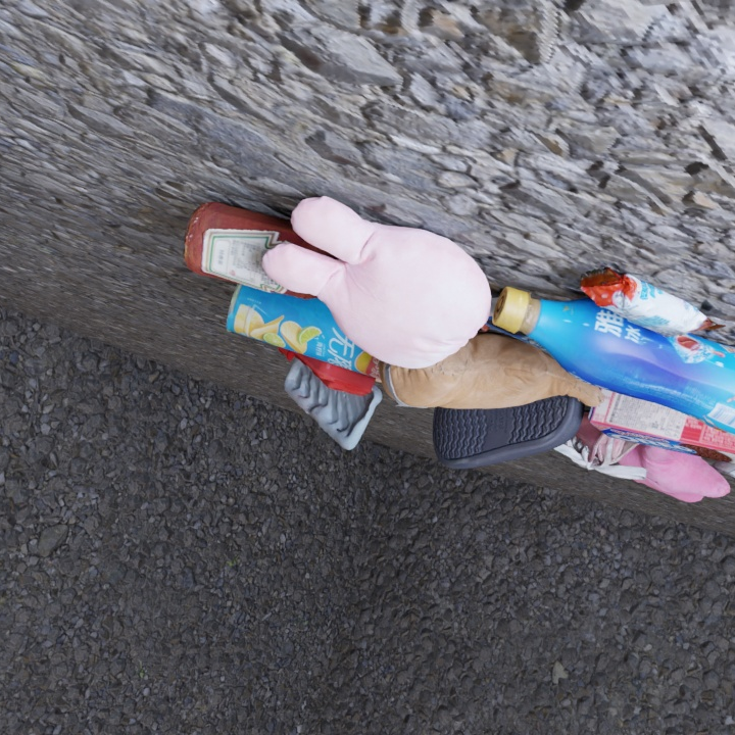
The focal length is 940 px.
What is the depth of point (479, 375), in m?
0.879
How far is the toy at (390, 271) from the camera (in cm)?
67.4
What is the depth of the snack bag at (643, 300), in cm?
62.9
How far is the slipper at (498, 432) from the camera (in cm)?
109.8
